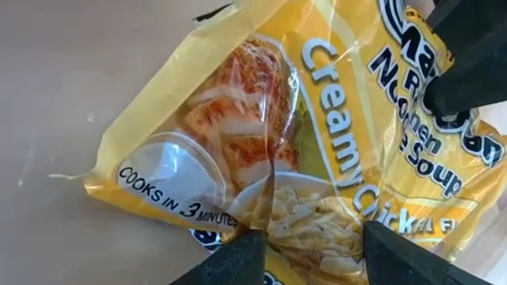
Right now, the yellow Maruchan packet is thirty-seven millimetres from the gripper tips.
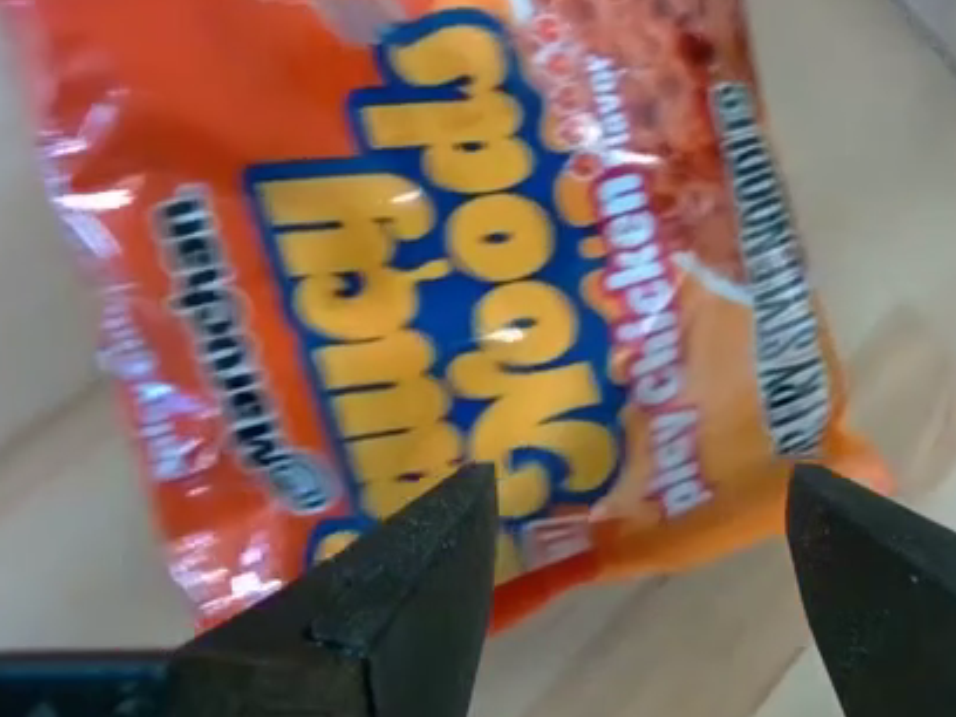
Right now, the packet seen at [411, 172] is fifty-eight millimetres from the gripper tips.
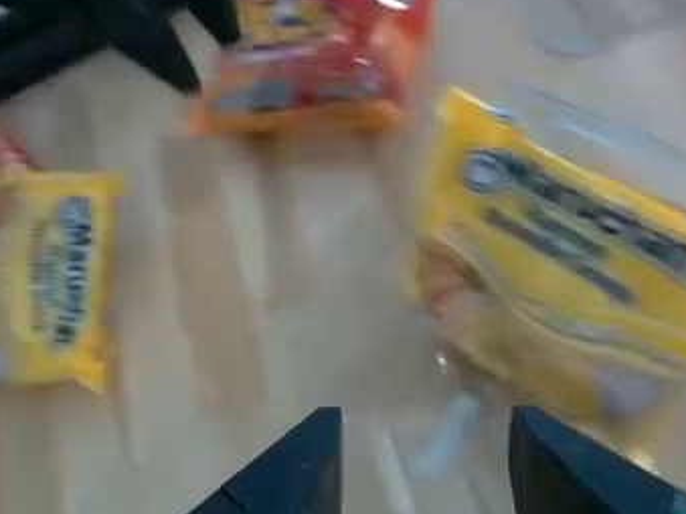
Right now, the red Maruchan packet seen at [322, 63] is three hundred nineteen millimetres from the gripper tips.
